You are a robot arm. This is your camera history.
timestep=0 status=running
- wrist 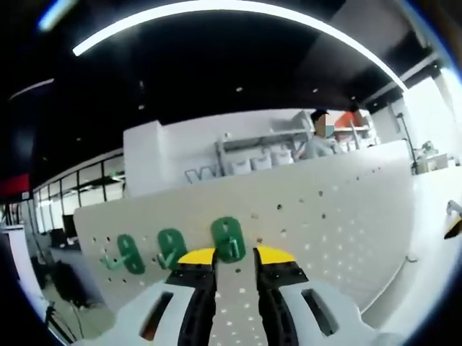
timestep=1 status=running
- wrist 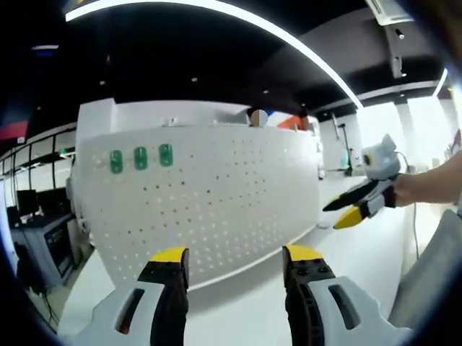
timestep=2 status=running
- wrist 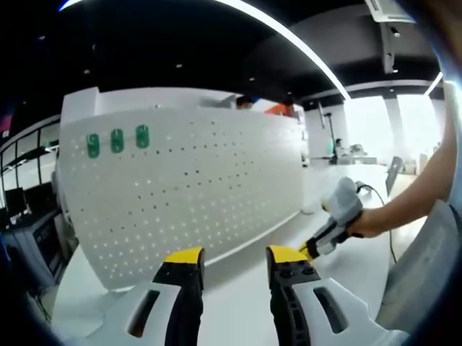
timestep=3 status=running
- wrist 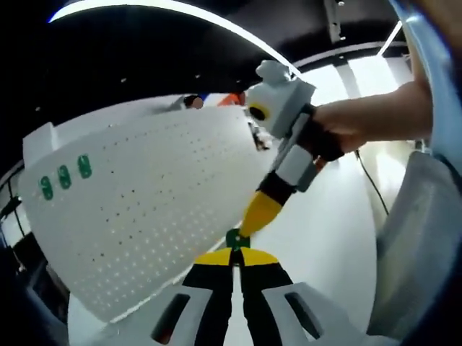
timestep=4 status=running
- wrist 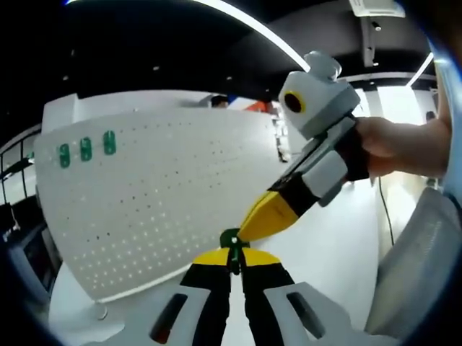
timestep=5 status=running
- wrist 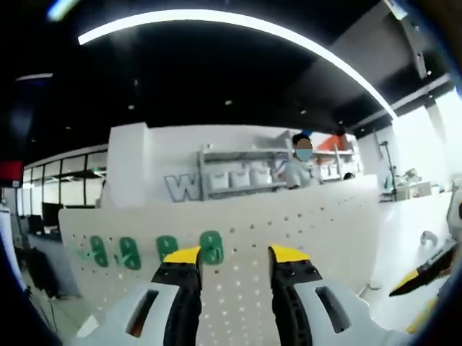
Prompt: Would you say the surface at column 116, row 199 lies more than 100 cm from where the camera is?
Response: Yes.

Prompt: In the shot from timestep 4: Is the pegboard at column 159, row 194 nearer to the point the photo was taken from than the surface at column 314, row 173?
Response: No.

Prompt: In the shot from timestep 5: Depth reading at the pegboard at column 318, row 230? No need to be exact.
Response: 21 cm.

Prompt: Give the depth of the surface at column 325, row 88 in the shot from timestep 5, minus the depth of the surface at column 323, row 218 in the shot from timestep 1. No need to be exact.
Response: 151 cm.

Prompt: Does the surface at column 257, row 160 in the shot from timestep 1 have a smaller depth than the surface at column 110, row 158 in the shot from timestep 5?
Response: Yes.

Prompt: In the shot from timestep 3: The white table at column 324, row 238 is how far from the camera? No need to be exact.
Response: 27 cm.

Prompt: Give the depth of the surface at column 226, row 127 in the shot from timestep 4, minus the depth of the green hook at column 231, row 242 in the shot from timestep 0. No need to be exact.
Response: 27 cm.

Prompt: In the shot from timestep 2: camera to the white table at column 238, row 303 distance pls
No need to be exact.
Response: 21 cm.

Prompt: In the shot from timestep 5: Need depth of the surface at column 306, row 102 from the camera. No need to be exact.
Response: 245 cm.

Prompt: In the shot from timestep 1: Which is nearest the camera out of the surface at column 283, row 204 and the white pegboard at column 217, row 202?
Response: The white pegboard at column 217, row 202.

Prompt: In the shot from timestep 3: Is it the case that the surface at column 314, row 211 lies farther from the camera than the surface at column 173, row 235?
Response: Yes.

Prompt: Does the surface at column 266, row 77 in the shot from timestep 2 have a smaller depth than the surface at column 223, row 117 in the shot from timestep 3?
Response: No.

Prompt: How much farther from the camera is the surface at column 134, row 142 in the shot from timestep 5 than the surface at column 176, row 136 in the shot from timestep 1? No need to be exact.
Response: 186 cm.

